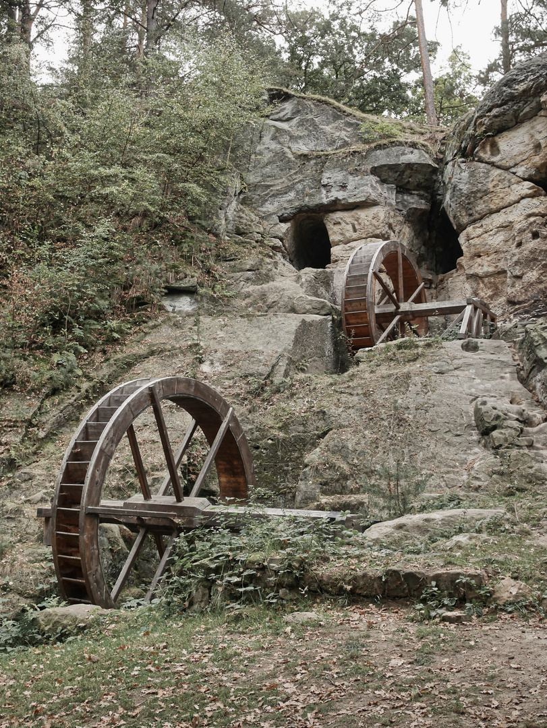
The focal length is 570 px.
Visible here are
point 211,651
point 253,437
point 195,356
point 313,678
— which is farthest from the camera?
point 195,356

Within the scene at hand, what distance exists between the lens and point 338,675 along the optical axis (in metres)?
3.63

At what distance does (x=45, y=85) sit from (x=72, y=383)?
10.6m

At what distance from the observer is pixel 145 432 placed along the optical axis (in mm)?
10023

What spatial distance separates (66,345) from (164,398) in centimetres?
446

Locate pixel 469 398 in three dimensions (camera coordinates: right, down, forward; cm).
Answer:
(309, 54, 896)

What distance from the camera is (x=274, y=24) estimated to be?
72.4 ft

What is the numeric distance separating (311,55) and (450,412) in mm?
18182

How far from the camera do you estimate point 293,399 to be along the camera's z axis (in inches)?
415

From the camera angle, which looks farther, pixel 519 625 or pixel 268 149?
pixel 268 149

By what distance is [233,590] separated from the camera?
542 centimetres

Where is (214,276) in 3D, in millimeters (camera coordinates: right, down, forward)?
(-1474, -2169, 14125)

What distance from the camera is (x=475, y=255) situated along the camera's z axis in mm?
15727

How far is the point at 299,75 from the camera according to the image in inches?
858

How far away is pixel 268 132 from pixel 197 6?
769 centimetres

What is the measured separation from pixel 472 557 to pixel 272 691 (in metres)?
2.36

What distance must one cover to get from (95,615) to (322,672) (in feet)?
8.72

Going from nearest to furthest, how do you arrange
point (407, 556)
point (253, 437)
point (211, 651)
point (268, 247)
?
point (211, 651) → point (407, 556) → point (253, 437) → point (268, 247)

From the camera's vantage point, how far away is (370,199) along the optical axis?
1642cm

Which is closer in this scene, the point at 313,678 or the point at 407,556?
the point at 313,678

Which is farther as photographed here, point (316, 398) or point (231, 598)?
point (316, 398)

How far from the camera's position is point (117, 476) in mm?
8977

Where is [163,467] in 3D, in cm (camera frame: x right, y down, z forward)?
(-176, 166, 909)
